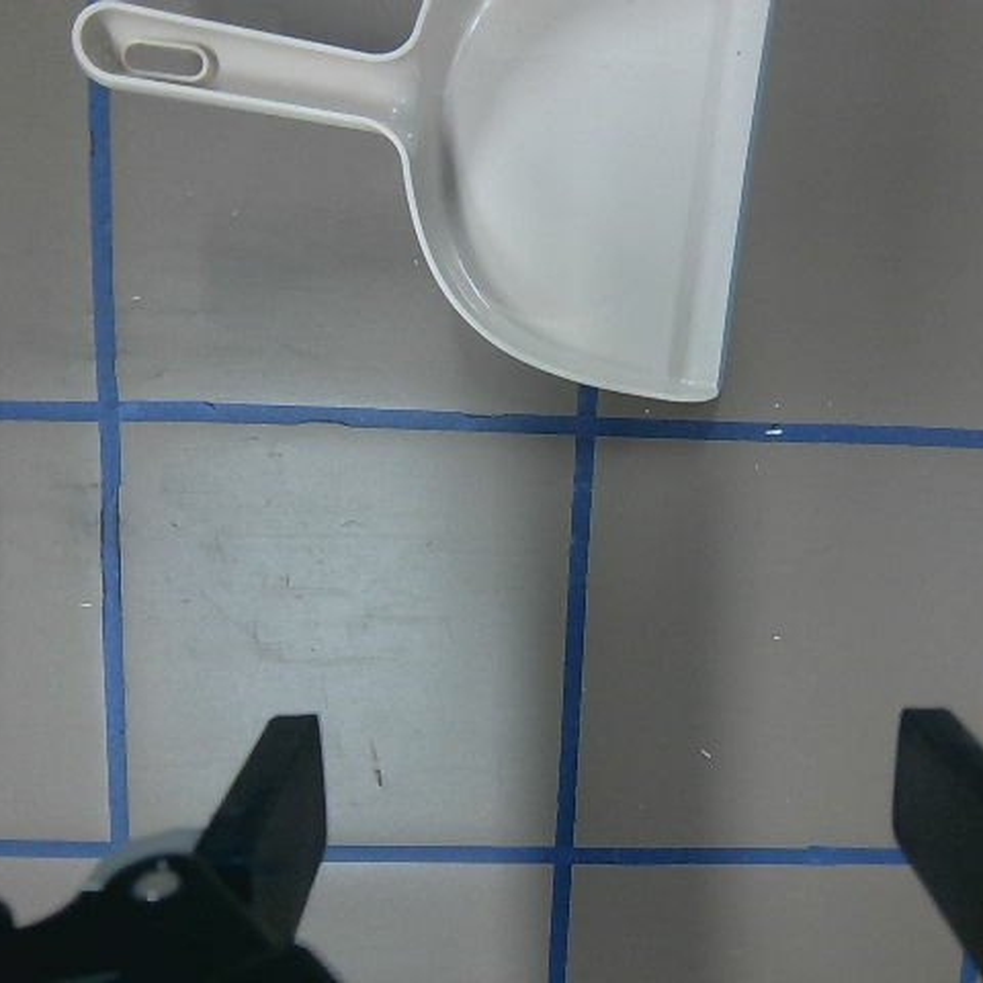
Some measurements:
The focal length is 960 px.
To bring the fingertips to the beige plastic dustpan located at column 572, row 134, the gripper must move 4 millimetres left, 144 millimetres up and 339 millimetres forward.
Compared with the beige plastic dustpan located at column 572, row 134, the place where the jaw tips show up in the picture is lower.
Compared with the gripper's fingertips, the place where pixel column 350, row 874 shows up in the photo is lower.
